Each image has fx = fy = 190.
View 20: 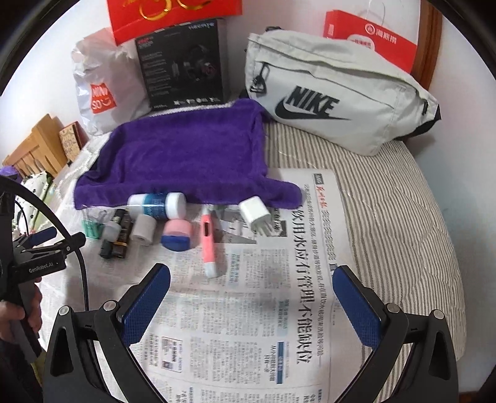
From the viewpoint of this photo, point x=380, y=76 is 20.2 cm away.
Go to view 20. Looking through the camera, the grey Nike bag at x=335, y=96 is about 25.9 cm away.
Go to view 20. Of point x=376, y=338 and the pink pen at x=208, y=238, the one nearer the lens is point x=376, y=338.
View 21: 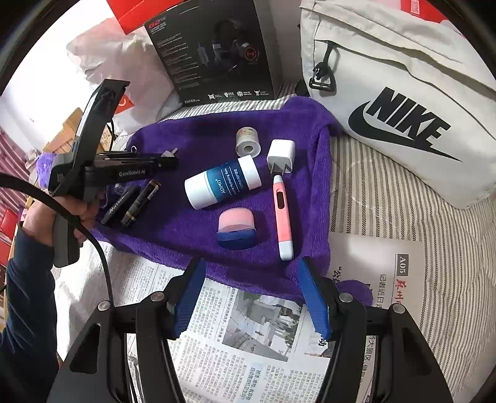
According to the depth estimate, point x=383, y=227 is 16.0 cm from the camera.
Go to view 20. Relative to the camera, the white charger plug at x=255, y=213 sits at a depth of 21.7 cm.
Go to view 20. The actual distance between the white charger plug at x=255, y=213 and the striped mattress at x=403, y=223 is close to 23.4 cm.
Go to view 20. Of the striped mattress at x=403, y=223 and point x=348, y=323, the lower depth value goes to point x=348, y=323.
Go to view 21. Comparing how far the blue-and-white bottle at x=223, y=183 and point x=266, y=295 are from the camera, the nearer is point x=266, y=295.
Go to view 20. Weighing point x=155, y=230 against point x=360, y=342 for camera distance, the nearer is point x=360, y=342.
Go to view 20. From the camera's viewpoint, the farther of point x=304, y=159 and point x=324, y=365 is point x=304, y=159.
